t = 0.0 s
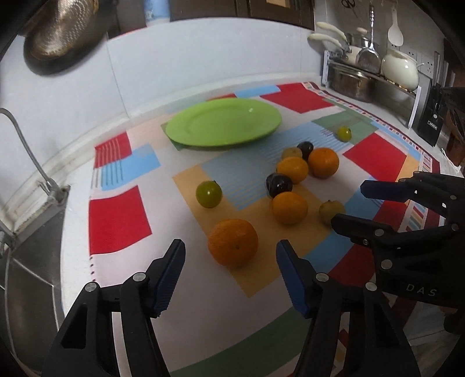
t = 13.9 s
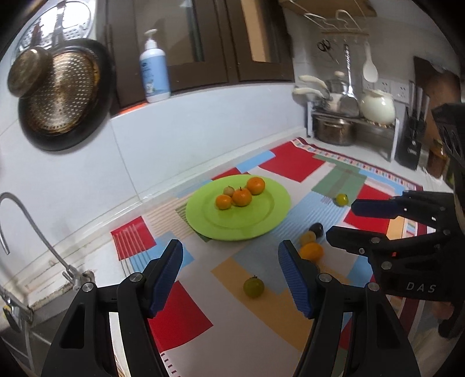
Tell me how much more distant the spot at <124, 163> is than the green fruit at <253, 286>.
12.2 centimetres
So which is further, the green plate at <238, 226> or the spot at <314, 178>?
the spot at <314, 178>
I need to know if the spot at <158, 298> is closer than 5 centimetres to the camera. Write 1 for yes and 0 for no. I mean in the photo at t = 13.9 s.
0
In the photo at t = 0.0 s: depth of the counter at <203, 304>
12.6 centimetres
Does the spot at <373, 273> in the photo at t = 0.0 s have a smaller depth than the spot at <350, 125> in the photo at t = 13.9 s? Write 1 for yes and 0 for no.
1
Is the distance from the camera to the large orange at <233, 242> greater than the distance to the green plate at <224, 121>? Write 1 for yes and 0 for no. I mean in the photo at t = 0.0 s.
0
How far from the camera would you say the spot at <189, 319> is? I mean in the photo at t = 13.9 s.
19.7 centimetres
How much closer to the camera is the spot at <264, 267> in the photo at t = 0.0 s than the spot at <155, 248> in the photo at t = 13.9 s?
17.0 centimetres
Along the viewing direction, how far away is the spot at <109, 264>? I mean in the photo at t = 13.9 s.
28.8 centimetres
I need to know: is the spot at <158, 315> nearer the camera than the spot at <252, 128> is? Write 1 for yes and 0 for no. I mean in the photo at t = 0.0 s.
1
